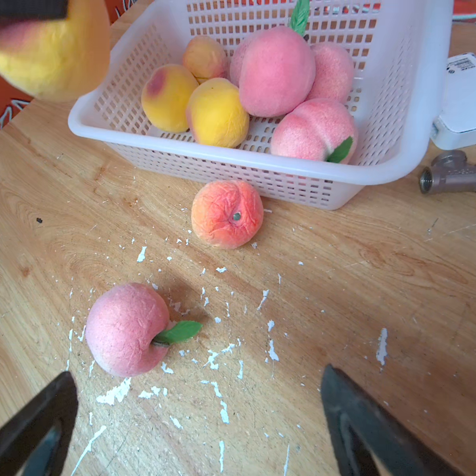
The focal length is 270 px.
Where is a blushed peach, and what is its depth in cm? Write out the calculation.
Location: (227, 207)
Edges: (191, 216), (263, 213)
Size in pixels = sqrt((263 - 191)**2 + (216 - 213)**2) = 72 px
Actual size ~ 7.0 cm
Depth = focal length * actual size / size in pixels = 270 * 7.0 / 72 = 26.2 cm
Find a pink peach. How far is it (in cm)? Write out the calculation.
Location: (315, 129)
Edges: (278, 125), (357, 133)
Size in pixels = sqrt((357 - 278)**2 + (133 - 125)**2) = 79 px
Actual size ~ 7.2 cm
Depth = focal length * actual size / size in pixels = 270 * 7.2 / 79 = 24.6 cm
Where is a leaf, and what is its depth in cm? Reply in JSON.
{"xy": [341, 151], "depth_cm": 24.0}
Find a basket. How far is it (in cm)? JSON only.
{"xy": [394, 35], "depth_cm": 29.4}
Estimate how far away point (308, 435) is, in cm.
20.9
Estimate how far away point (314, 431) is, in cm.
20.9
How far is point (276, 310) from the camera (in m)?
0.257
